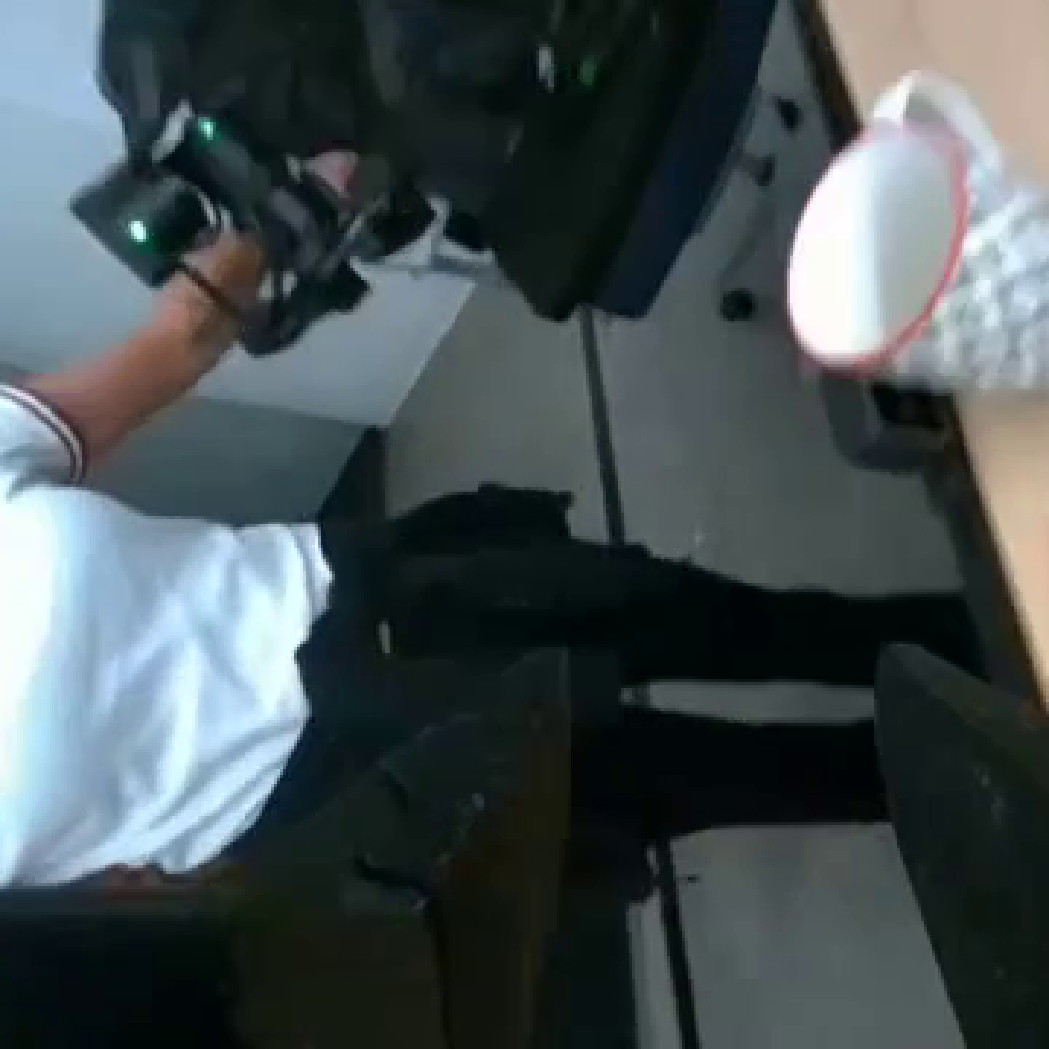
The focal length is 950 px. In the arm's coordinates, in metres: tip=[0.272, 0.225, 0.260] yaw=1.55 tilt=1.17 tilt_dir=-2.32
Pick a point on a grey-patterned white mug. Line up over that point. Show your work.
Grey-patterned white mug: at (951, 278)
Where the gripper would land: right of the picture
Gap right in the picture ~ -0.087 m
Gap up in the picture ~ 0.148 m
Picture right, in the arm's axes = (cos(yaw), sin(yaw)) = (cos(1.55), sin(1.55)) = (0.021, 1.000)
Picture up, in the arm's axes = (-sin(yaw), cos(yaw)) = (-1.000, 0.021)
Move = gap right * picture right + gap up * picture up = -0.087 * (0.021, 1.000) + 0.148 * (-1.000, 0.021) = (-0.150, -0.084) m
New position = tip + move = (0.272, 0.225) + (-0.150, -0.084) = (0.122, 0.141) m
Length of the move = sqrt((-0.150)**2 + (-0.084)**2) = 0.172 m
Already lined up (within 0.02 m)? 0.172 >= 0.02, so no
